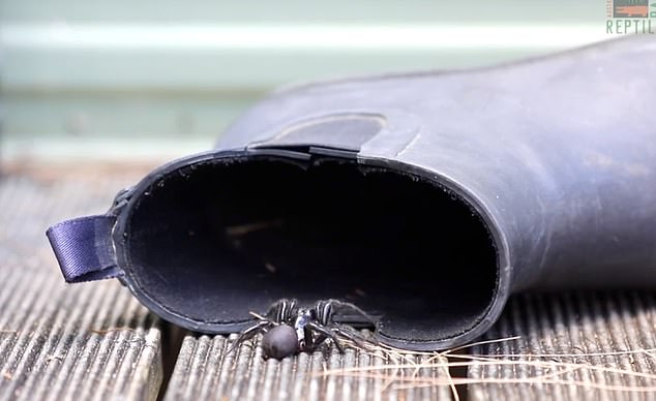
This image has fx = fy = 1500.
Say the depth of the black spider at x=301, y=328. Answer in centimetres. 45.2 centimetres.
